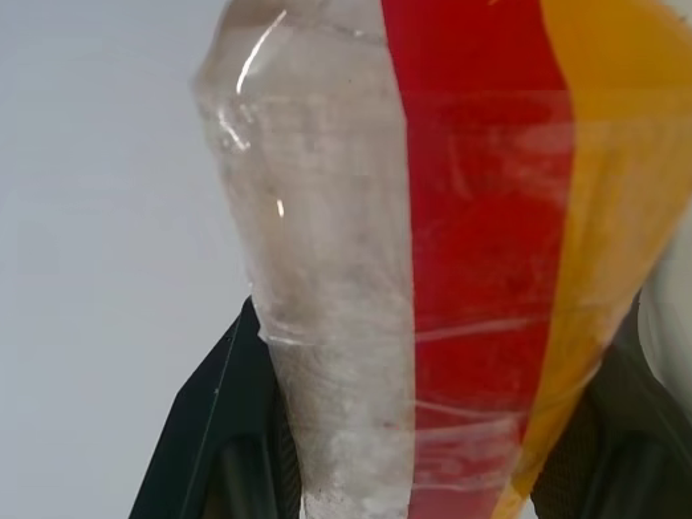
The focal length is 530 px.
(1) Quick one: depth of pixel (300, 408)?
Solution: 6.9 centimeters
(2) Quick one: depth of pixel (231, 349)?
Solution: 7.5 centimeters
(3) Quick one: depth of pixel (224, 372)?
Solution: 7.1 centimeters
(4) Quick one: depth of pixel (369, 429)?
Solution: 6.7 centimeters
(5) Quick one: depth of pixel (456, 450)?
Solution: 6.7 centimeters
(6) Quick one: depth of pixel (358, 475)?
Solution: 7.1 centimeters
